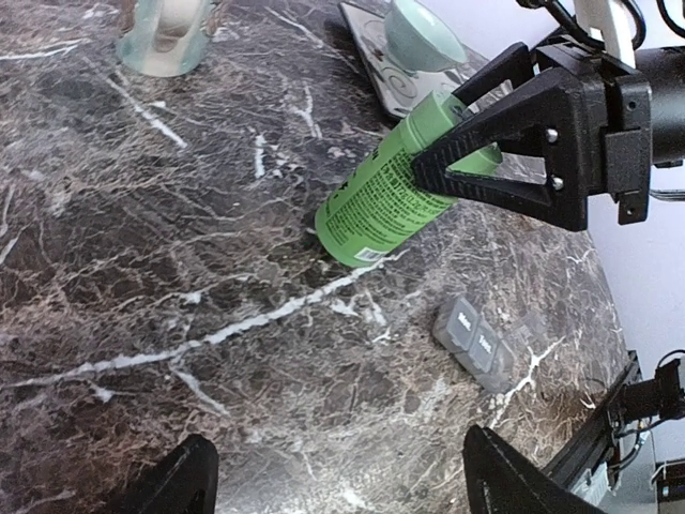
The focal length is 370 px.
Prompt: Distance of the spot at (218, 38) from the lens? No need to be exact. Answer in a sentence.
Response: In camera coordinates, the spot at (218, 38) has a depth of 28cm.

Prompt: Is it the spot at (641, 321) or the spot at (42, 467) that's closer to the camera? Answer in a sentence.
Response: In this photo, of the spot at (641, 321) and the spot at (42, 467), the one closer to the camera is the spot at (42, 467).

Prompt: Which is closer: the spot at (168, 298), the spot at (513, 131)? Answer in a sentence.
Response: For the spot at (168, 298) versus the spot at (513, 131), closer to the camera is the spot at (513, 131).

